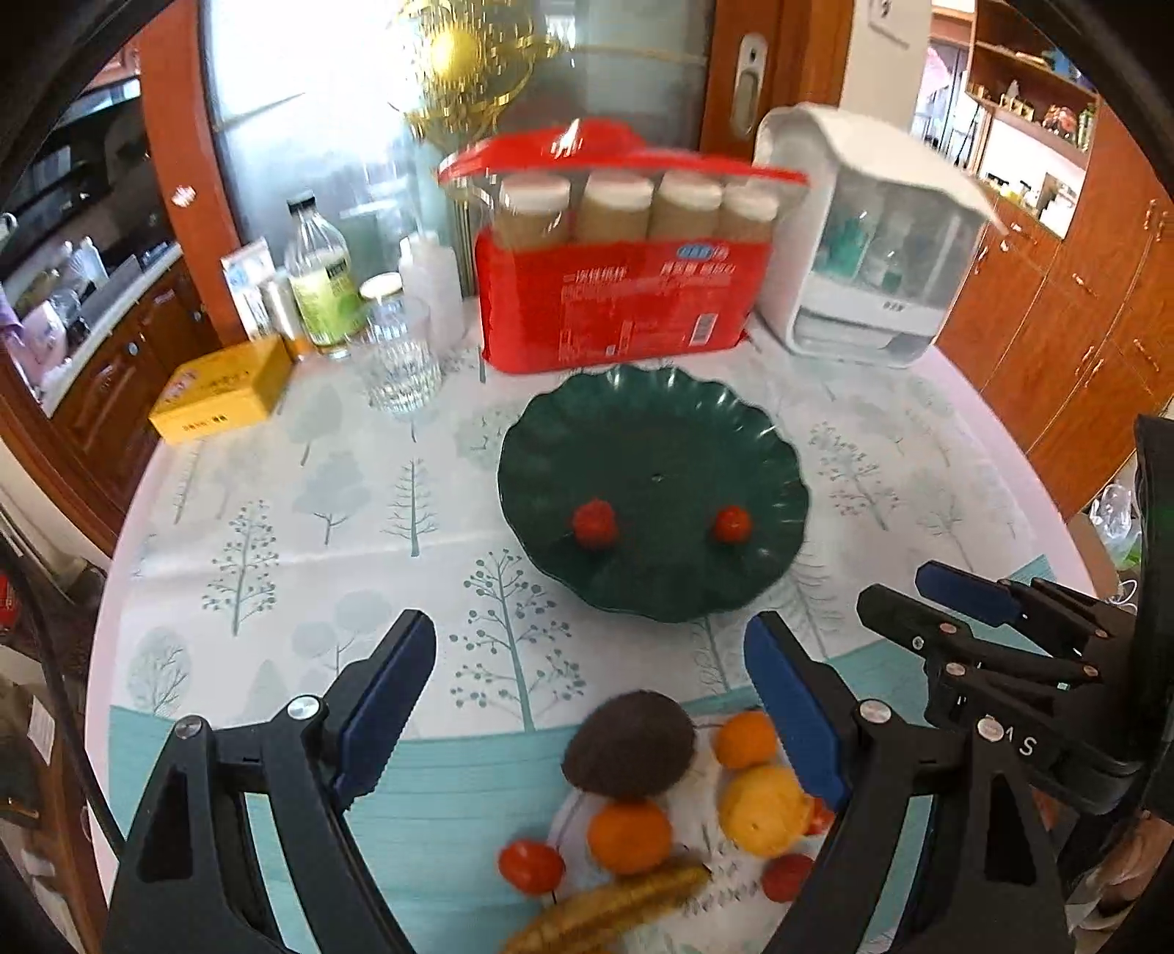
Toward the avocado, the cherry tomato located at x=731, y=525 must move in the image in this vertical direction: down.
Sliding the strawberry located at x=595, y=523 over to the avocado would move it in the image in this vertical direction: down.
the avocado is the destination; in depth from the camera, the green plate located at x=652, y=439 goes closer
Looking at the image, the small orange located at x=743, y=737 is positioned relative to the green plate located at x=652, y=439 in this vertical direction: down.
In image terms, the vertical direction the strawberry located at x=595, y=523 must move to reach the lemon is down.
